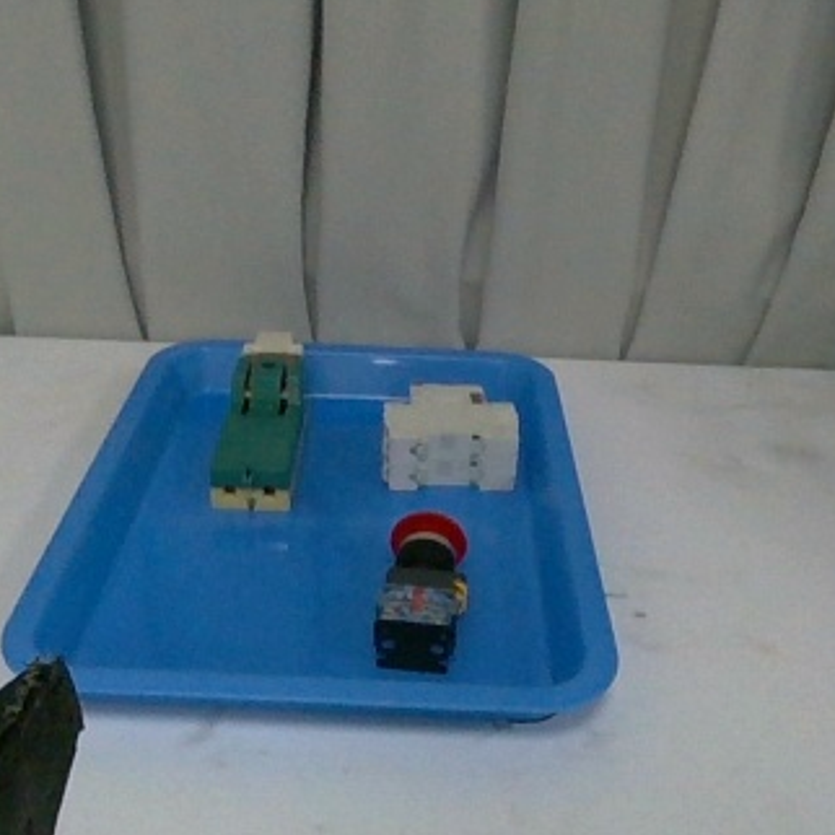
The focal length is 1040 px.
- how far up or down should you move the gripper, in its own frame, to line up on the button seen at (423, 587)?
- Down: 8.6 inches.
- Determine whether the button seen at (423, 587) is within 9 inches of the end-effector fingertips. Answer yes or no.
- No.
